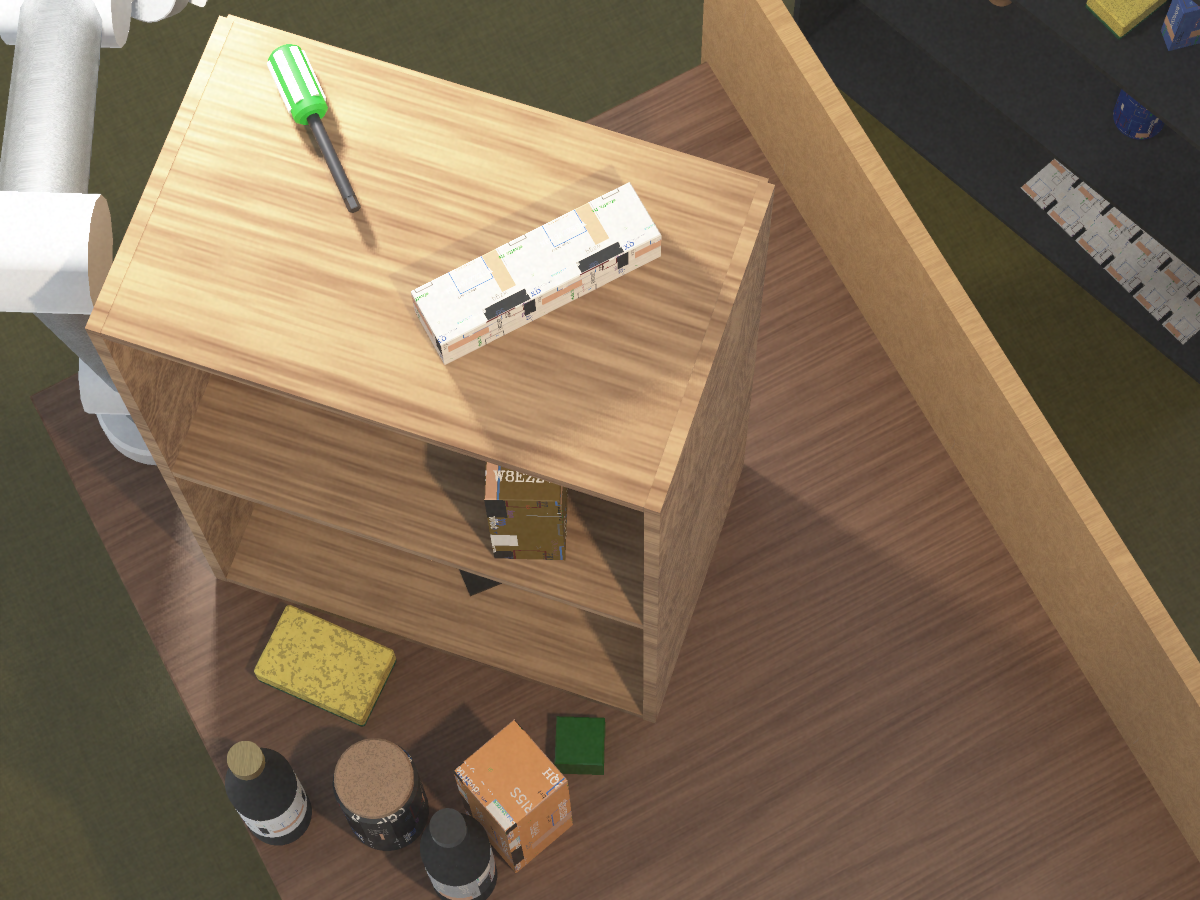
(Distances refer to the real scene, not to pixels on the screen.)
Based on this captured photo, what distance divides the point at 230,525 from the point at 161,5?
0.48 meters

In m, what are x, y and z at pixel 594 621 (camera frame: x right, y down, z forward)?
(-0.005, 0.160, 2.543)

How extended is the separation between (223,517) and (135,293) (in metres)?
0.54

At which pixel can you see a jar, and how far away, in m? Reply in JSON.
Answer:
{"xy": [381, 794], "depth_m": 2.350}

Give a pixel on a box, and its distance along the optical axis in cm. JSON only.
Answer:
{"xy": [515, 795], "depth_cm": 230.4}

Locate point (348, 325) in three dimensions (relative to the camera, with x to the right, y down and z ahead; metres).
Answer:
(-0.181, -0.089, 1.963)

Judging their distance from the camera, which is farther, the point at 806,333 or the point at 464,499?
the point at 806,333

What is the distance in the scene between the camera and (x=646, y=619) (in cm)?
219.2

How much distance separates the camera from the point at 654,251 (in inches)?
77.23

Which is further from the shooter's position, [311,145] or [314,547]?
[314,547]

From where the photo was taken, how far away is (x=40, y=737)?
11.088 ft

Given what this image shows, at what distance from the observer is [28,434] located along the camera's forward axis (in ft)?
11.51

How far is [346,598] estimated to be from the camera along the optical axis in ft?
8.38

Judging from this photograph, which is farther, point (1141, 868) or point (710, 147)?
point (710, 147)

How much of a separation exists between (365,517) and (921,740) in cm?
59.6

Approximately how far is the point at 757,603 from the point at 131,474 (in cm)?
60.9

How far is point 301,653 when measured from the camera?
251.6cm

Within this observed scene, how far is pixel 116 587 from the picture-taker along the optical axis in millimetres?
3441

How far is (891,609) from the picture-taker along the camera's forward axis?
2.56 metres
